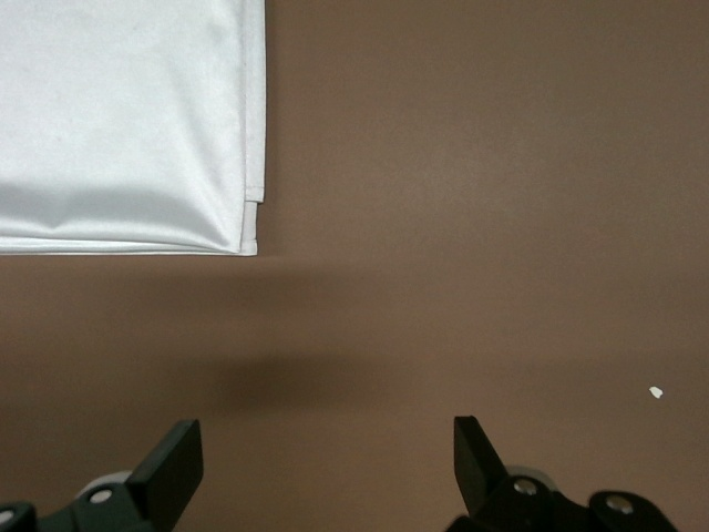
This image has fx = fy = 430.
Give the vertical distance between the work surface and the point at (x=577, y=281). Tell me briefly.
The point at (x=577, y=281) is 0.0 inches above the work surface.
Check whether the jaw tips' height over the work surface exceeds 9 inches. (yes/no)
No
